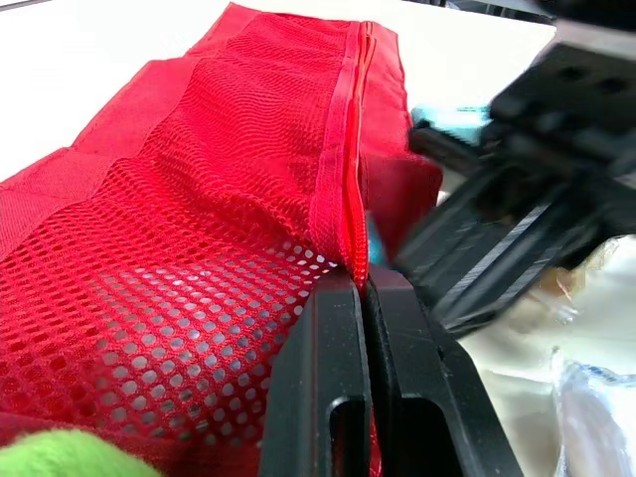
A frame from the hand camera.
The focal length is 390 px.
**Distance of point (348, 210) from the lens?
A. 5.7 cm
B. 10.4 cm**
B.

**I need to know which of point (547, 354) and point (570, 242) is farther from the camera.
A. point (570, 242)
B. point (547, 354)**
B.

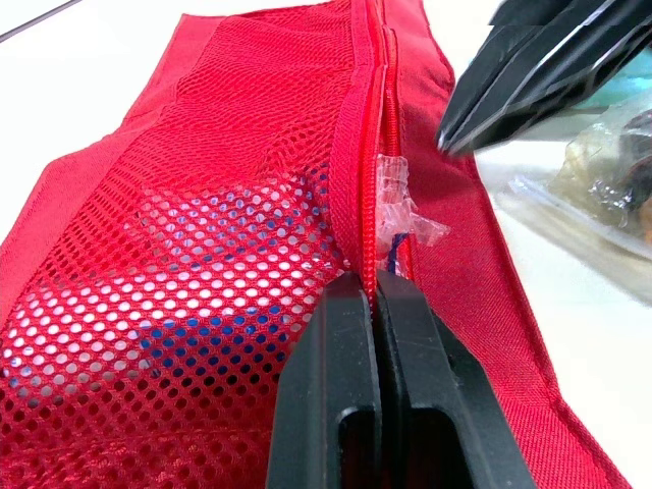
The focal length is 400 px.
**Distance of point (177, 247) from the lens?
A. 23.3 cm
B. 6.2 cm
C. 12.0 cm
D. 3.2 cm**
C.

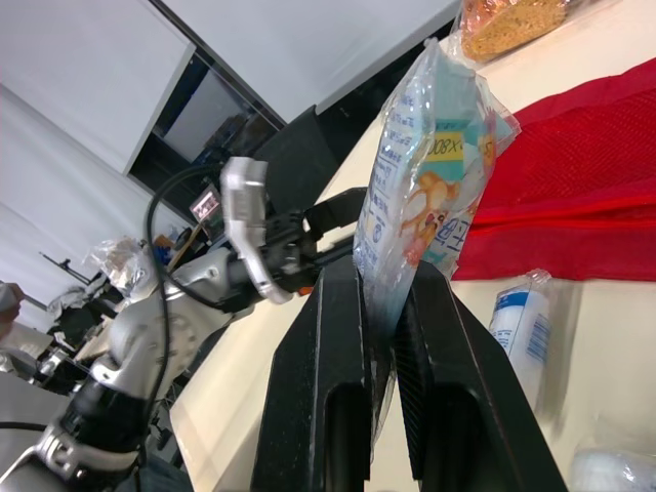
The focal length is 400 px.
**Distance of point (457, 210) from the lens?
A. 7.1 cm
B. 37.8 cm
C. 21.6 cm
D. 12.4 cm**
A.

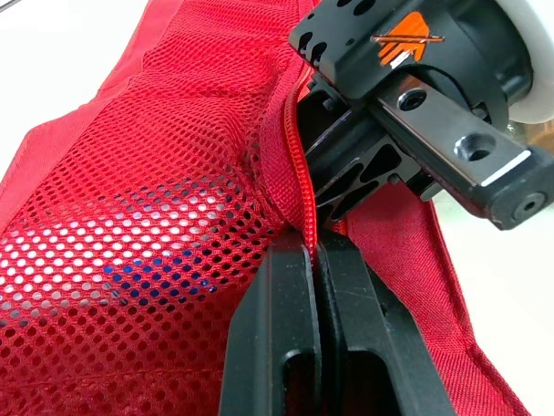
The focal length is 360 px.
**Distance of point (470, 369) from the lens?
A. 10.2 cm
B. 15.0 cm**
A.

